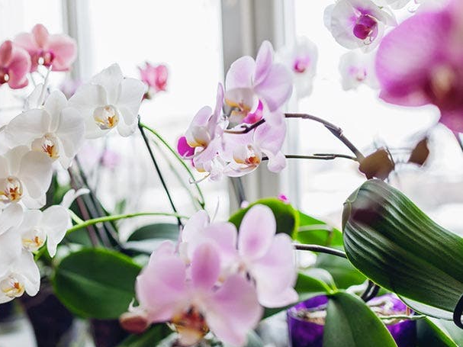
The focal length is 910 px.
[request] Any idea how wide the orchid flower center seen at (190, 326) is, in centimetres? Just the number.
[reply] 2.4
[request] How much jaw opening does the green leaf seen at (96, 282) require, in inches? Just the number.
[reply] 3.4
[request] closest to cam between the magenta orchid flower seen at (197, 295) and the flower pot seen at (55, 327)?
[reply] magenta orchid flower
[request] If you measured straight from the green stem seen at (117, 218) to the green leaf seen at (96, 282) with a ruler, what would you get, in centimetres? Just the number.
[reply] 23.2
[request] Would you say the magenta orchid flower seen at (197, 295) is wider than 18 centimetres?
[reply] No
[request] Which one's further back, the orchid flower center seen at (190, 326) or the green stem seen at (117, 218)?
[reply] green stem
